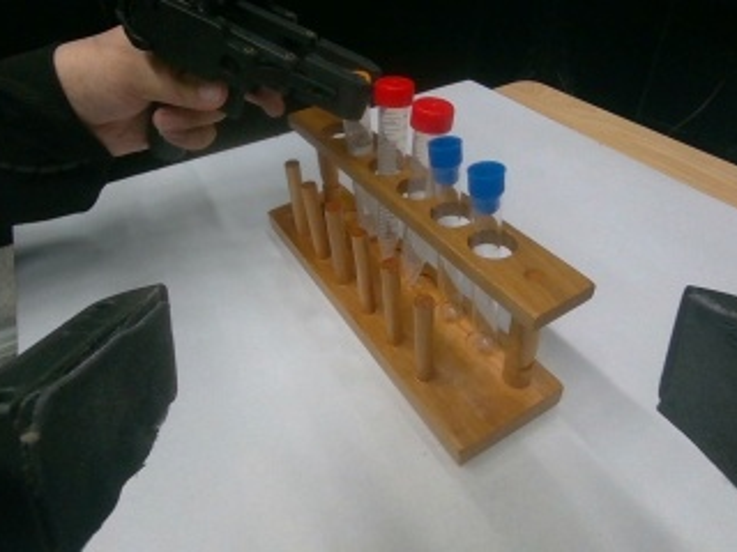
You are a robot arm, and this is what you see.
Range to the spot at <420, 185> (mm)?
265

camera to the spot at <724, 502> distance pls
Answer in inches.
8.7

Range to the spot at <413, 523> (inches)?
8.8

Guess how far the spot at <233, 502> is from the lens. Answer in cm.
23.6

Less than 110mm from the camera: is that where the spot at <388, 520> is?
No.

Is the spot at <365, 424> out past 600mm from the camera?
No.

